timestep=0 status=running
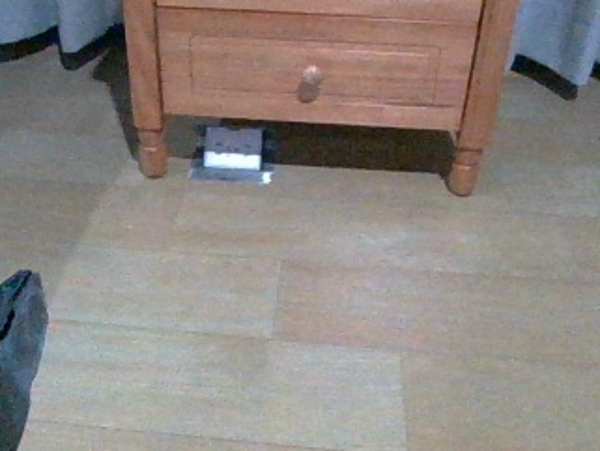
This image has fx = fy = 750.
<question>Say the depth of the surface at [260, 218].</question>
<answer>approx. 95.0 centimeters</answer>
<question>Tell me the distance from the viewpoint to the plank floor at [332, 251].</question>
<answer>approx. 90.1 centimeters</answer>
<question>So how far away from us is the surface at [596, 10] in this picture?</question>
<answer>approx. 105.9 centimeters</answer>
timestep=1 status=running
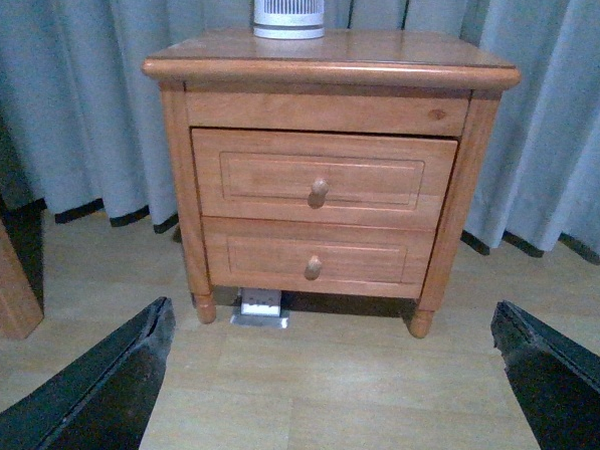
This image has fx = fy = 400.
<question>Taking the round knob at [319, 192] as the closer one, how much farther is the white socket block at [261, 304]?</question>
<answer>approx. 22.1 centimeters</answer>
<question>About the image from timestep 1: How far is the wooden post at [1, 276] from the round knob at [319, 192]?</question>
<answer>approx. 53.3 centimeters</answer>
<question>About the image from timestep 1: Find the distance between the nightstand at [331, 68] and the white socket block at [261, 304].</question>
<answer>approx. 47.9 centimeters</answer>
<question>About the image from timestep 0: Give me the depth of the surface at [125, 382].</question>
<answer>approx. 73.0 centimeters</answer>
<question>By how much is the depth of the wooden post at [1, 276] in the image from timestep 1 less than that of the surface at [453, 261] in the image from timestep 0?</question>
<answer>25.7 centimeters</answer>
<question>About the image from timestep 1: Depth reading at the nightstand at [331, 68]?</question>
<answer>approx. 46.5 centimeters</answer>
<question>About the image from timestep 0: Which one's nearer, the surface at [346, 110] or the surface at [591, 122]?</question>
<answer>the surface at [346, 110]</answer>
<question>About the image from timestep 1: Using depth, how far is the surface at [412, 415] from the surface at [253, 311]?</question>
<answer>approx. 33.7 centimeters</answer>
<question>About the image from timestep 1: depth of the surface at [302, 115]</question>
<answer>approx. 51.1 centimeters</answer>
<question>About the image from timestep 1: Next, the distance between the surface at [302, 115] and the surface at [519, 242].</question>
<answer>approx. 81.0 centimeters</answer>
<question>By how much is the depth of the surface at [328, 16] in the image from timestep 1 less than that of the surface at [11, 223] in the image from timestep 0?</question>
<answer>17.6 centimeters</answer>
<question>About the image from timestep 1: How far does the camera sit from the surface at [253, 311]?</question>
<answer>approx. 78.2 centimeters</answer>
